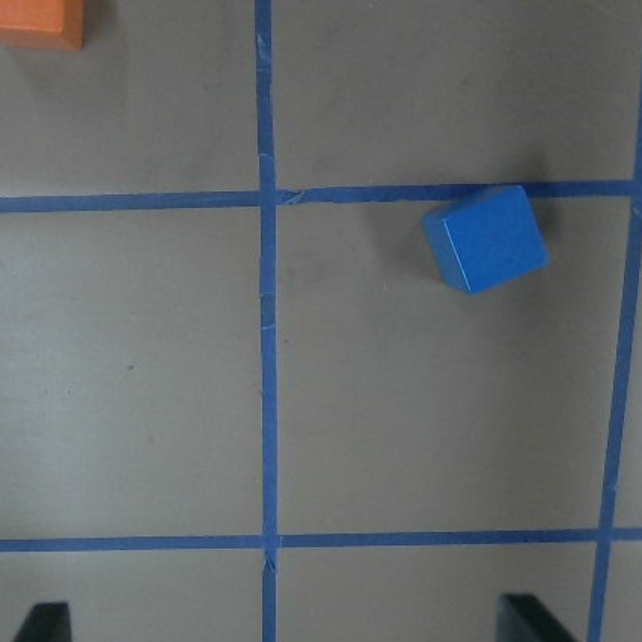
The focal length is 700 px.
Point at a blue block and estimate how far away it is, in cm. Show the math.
Position in the image: (484, 237)
Endpoints: (469, 197), (502, 282)
Size in pixels = sqrt((502 - 469)**2 + (282 - 197)**2) = 91 px
Real size ~ 5.3 cm
Depth = focal length * real size / size in pixels = 700 * 5.3 / 91 = 40.8 cm
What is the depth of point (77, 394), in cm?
47.9
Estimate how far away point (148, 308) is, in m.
0.466
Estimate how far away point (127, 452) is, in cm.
48.8
